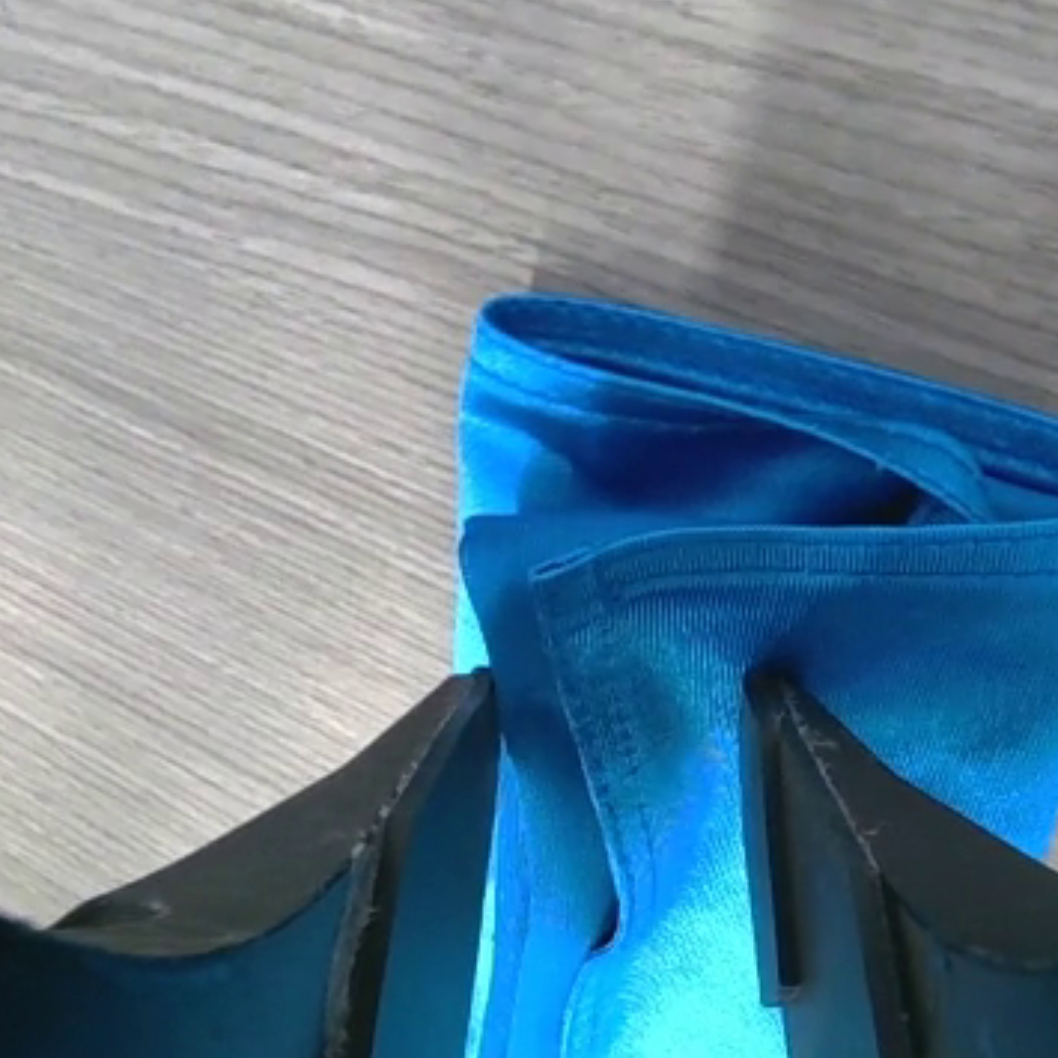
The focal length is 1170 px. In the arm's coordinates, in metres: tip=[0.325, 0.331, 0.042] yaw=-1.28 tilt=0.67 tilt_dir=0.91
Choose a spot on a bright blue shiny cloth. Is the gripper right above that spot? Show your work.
Bright blue shiny cloth: at (707, 505)
Going straight down, the gripper lands at: (620, 711)
Offset right in the image: about 0.009 m
Offset up in the image: about 0.027 m
Image right, in the arm's axes = (cos(yaw), sin(yaw)) = (cos(-1.28), sin(-1.28)) = (0.287, -0.958)
Image up, in the arm's axes = (-sin(yaw), cos(yaw)) = (0.958, 0.287)
Move = offset right * image right + offset up * image up = 0.009 * (0.287, -0.958) + 0.027 * (0.958, 0.287) = (0.028, -0.001) m
Target = tip + move = (0.325, 0.331) + (0.028, -0.001) = (0.353, 0.330) m
Length of the move = sqrt(0.028^2 + (-0.001)^2) = 0.028 m
Lined up (within 0.02 m)? 0.028 >= 0.02, so no
